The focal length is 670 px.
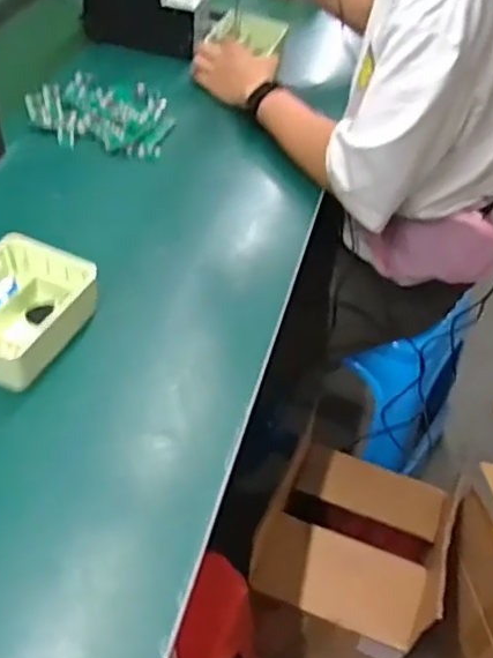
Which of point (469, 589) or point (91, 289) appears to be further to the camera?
point (469, 589)

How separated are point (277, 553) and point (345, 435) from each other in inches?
22.01

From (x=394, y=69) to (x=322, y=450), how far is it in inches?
24.41

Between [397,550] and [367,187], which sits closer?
[367,187]

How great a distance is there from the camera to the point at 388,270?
39.58 inches

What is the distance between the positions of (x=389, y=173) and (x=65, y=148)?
425 millimetres

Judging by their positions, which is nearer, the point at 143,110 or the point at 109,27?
the point at 143,110

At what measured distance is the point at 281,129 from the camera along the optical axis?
3.169ft

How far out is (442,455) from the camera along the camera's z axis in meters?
1.54

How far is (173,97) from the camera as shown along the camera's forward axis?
40.65 inches

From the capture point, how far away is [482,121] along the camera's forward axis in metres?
0.85

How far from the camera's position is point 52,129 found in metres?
0.93

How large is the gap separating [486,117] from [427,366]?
16.95 inches

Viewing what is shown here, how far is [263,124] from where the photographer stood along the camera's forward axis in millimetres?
982

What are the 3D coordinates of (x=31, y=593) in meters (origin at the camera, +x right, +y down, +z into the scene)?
(-0.249, 0.307, 0.750)

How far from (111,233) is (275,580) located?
1.824 feet

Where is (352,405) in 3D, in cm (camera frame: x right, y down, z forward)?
(24.6, 17.9, 152.8)

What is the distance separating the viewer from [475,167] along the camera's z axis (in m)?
0.92

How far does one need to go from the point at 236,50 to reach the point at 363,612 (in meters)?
0.89

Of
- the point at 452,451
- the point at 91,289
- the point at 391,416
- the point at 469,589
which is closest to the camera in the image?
the point at 91,289

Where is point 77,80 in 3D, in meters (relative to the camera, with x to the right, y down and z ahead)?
(-0.248, -0.364, 1.023)

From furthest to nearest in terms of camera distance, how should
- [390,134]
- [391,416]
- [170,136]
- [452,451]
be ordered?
[452,451]
[391,416]
[170,136]
[390,134]

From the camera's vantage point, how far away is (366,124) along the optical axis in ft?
2.65
